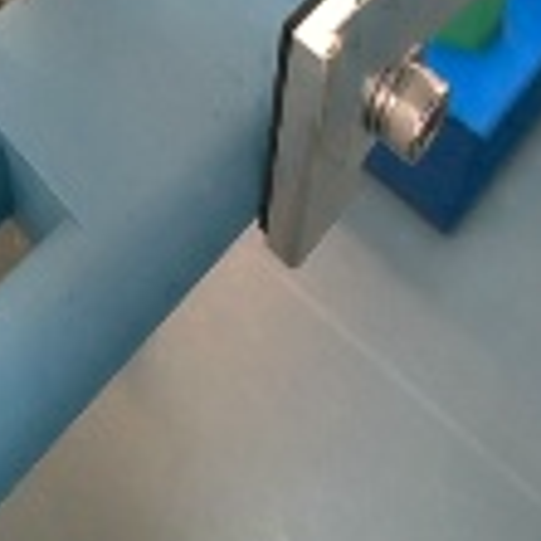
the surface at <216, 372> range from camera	0.322 meters
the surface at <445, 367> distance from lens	0.339 meters
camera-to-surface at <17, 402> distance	0.108 meters
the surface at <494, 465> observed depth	0.319 meters
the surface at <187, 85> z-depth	0.134 meters
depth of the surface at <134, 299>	0.120 meters
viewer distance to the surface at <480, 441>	0.324 meters
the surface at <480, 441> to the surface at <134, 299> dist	0.235 meters
